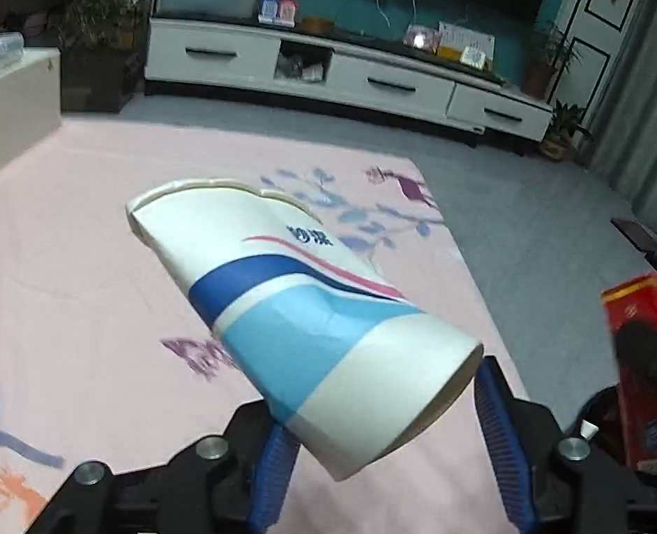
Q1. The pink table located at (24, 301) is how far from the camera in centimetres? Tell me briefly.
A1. Roughly 28.5 centimetres from the viewpoint.

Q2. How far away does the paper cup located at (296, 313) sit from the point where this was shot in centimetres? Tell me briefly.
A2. Around 9.0 centimetres.

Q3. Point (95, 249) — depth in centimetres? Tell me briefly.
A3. Roughly 35.1 centimetres.

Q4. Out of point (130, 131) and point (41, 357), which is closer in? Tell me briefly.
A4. It's point (41, 357).

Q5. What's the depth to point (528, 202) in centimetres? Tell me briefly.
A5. Close to 167.3 centimetres.

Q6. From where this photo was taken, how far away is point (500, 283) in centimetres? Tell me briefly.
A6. It's about 116.2 centimetres away.

